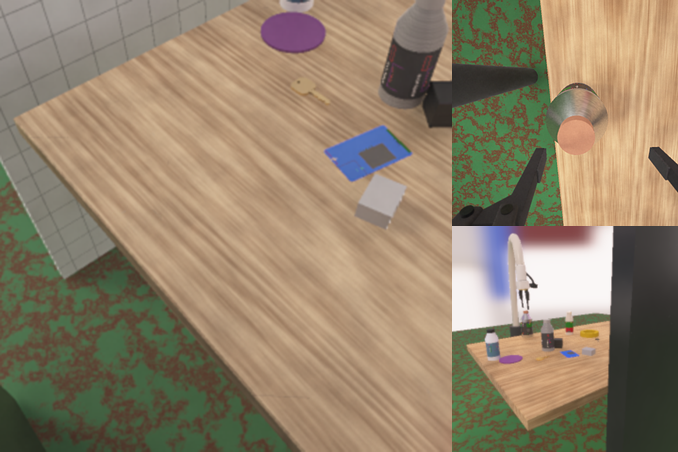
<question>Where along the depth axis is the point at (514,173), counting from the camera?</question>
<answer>106.5 centimeters</answer>
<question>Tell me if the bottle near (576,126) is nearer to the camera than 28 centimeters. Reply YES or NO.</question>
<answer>YES</answer>
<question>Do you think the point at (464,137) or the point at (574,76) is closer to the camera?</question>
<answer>the point at (574,76)</answer>
